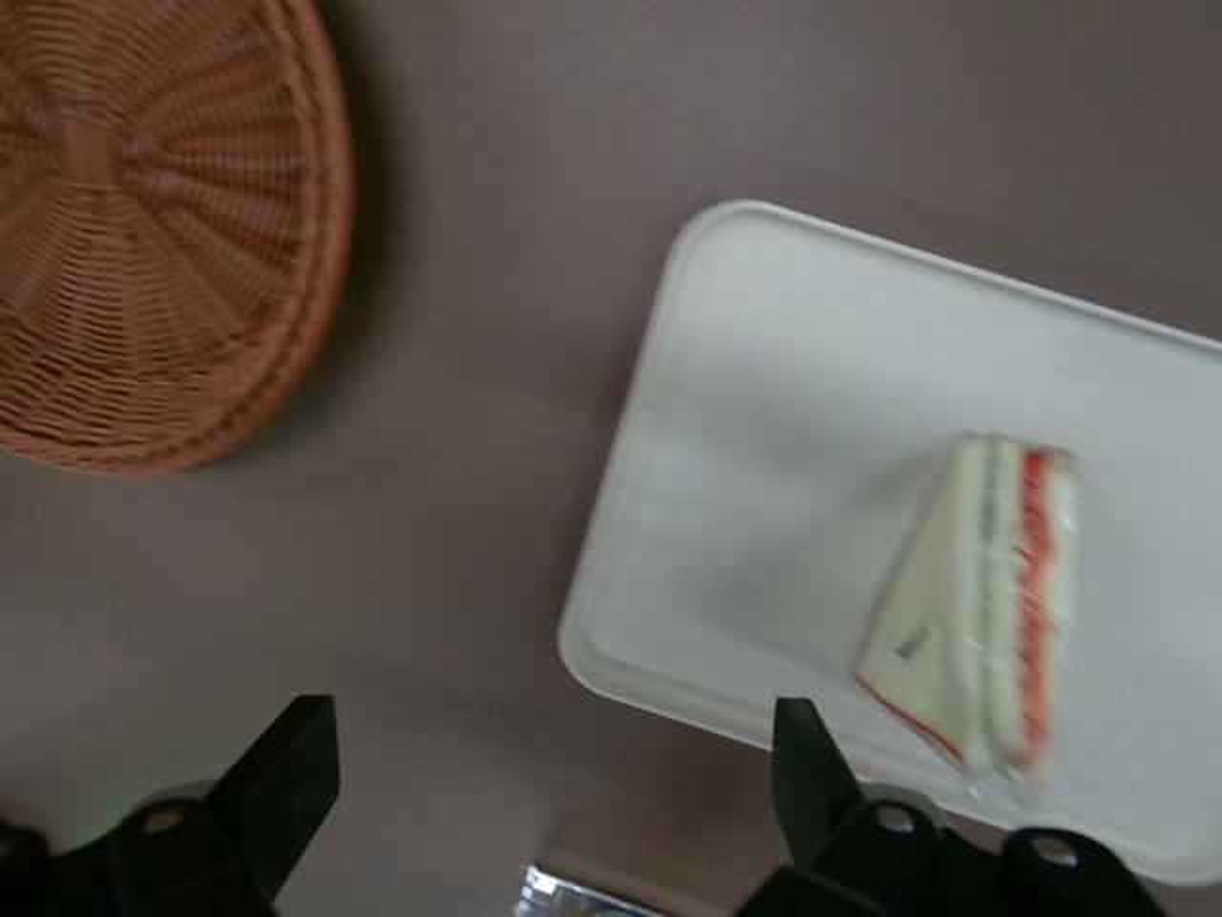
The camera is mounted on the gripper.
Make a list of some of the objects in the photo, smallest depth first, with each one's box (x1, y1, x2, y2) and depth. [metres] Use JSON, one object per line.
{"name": "clear plastic object", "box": [857, 434, 1079, 799], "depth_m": 0.294}
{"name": "white tray", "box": [559, 203, 1222, 885], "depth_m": 0.346}
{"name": "brown wicker basket", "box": [0, 0, 353, 474], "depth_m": 0.347}

